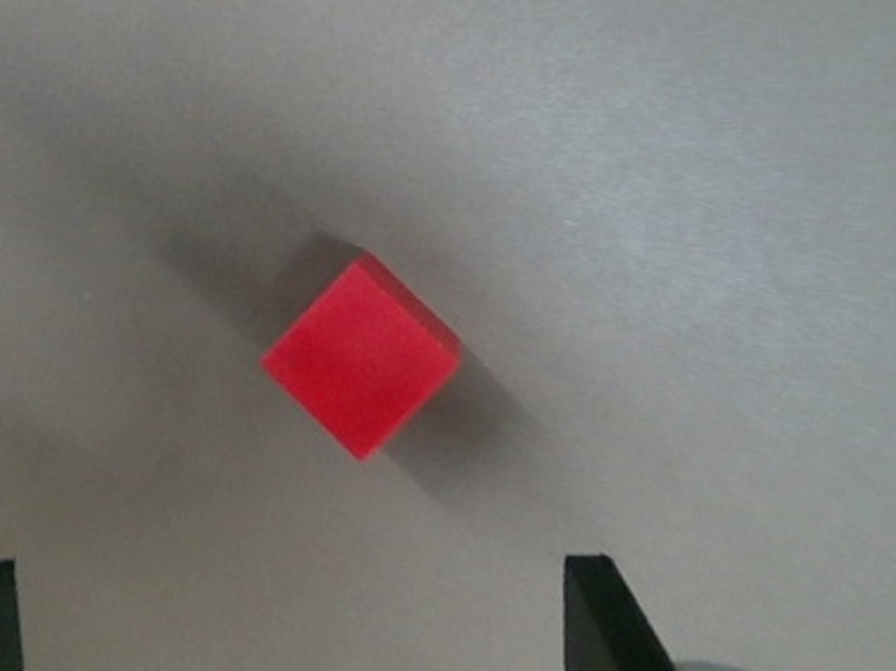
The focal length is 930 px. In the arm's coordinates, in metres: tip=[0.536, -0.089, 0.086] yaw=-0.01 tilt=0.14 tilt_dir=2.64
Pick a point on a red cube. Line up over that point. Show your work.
Red cube: pixel (365, 358)
Going straight down, the gripper lands at: (355, 429)
Error right in the picture ≈ 0.006 m
Error up in the picture ≈ 0.027 m
Picture right, in the arm's axes = (cos(yaw), sin(yaw)) = (cos(-0.01), sin(-0.01)) = (1.000, -0.010)
Picture up, in the arm's axes = (-sin(yaw), cos(yaw)) = (0.010, 1.000)
Move = error right × picture right + error up × picture up = 0.006 × (1.000, -0.010) + 0.027 × (0.010, 1.000) = (0.006, 0.027) m
Goal = tip + move = (0.536, -0.089) + (0.006, 0.027) = (0.542, -0.062) m
Length of the move = √(0.006² + 0.027²) = 0.028 m
Lined up already (within 0.02 m)? 0.028 ≥ 0.02, so no
